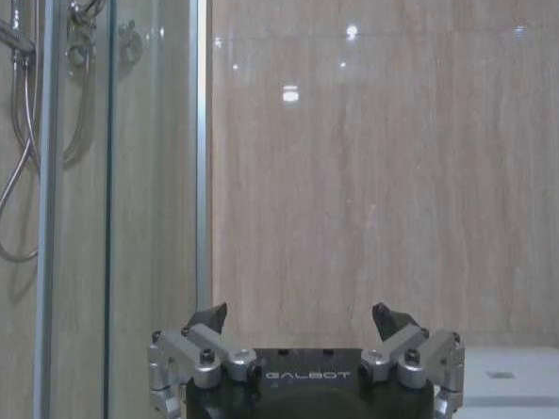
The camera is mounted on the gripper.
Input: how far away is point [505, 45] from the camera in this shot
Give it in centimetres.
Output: 80.6 cm
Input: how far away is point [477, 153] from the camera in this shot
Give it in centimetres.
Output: 78.0 cm
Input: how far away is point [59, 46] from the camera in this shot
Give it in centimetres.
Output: 38.5 cm
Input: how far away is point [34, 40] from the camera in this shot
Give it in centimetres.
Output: 81.3 cm
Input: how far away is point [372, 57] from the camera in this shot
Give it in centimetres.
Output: 83.0 cm
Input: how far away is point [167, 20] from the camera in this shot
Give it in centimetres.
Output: 67.3 cm
